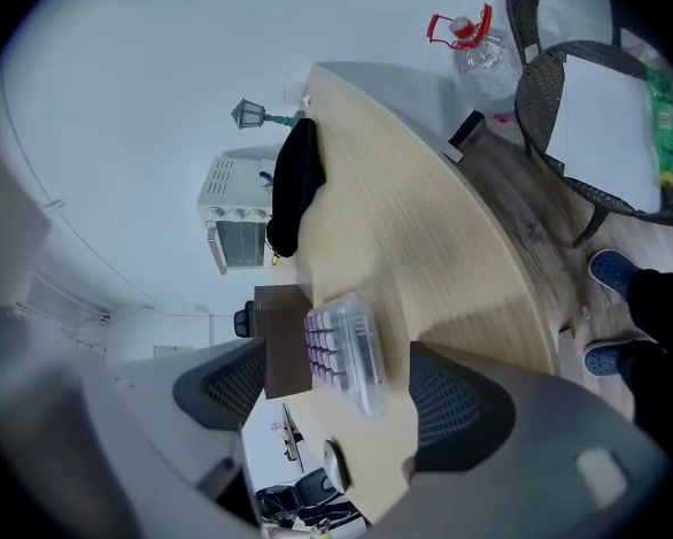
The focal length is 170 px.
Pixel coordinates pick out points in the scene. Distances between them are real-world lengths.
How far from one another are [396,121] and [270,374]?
0.372 m

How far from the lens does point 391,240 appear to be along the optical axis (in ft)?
0.385

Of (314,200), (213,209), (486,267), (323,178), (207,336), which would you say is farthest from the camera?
(207,336)

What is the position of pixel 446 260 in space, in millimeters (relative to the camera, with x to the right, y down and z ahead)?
(57, -4, 81)

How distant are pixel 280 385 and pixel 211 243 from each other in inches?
17.27

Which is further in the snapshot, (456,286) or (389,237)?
(389,237)

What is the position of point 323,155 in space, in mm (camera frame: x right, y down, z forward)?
(-20, -169, 229)

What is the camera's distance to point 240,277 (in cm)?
138.8

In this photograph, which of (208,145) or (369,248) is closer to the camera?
(369,248)

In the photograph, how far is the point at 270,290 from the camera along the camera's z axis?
0.335 m

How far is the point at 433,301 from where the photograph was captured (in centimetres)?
8.9

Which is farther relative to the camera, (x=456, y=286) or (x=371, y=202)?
(x=371, y=202)

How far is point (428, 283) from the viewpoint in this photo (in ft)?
0.300

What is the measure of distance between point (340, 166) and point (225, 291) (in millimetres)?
1806

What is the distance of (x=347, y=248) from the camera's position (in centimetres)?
17.5

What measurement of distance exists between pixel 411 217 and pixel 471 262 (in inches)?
1.77

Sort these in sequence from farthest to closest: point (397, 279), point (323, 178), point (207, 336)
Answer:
1. point (207, 336)
2. point (323, 178)
3. point (397, 279)

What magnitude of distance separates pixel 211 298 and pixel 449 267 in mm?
2102

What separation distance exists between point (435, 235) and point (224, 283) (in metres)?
1.690

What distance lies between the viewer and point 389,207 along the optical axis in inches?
4.56

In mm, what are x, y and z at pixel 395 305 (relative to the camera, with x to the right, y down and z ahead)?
(41, 25, 116)

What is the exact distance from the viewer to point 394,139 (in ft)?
0.341

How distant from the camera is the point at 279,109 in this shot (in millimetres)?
407
